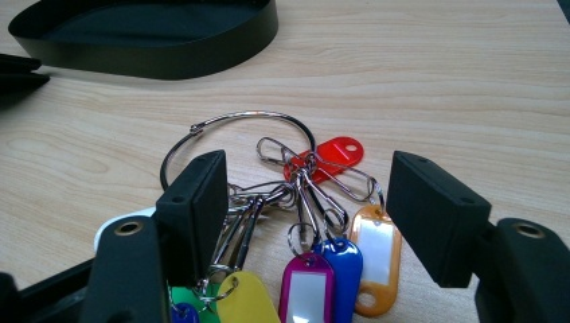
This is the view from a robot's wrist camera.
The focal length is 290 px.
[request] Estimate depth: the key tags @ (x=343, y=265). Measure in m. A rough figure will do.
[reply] I'd say 0.12 m.
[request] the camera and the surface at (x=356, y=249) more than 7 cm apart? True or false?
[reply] true
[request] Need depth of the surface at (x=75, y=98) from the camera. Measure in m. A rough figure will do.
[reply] 0.24 m.
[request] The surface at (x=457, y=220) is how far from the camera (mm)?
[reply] I'd say 66 mm.
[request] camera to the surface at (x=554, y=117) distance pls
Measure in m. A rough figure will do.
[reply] Its depth is about 0.16 m.
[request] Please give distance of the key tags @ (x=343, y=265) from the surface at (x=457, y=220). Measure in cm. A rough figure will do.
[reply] Around 6 cm.
